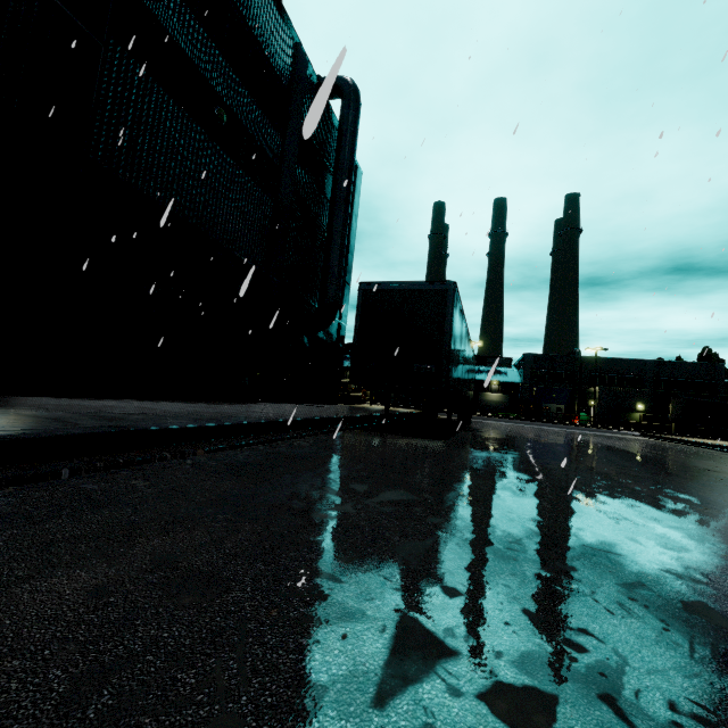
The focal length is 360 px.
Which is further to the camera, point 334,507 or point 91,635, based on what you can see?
point 334,507

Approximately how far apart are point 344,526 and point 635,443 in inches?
779

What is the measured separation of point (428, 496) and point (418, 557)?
1.42 metres

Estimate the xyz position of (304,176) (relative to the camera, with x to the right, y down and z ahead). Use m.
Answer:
(-2.73, -8.56, 16.66)

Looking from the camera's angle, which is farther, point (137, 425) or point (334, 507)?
point (137, 425)

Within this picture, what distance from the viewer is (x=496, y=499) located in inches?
140

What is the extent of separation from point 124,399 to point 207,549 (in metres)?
8.05

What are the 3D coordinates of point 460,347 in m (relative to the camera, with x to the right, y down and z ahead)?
(3.12, -0.53, 11.80)

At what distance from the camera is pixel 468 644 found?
134 centimetres

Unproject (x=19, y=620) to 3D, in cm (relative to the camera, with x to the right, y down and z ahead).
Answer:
(-116, 87, 123)

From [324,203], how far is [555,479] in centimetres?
1771

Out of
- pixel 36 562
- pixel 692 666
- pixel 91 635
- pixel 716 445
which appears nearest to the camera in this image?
pixel 91 635

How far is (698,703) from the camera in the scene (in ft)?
3.80

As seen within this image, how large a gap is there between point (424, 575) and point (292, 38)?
19696mm

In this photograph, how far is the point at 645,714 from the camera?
43.0 inches

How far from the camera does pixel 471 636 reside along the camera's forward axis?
54.5 inches

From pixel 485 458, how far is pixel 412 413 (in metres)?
14.9

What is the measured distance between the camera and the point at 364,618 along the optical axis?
143 cm

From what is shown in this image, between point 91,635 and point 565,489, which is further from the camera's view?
point 565,489

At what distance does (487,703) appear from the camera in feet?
3.53

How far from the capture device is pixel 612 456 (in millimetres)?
9203

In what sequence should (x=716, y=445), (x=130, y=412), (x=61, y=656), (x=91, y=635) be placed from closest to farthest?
(x=61, y=656)
(x=91, y=635)
(x=130, y=412)
(x=716, y=445)

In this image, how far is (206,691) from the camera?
1.02 metres
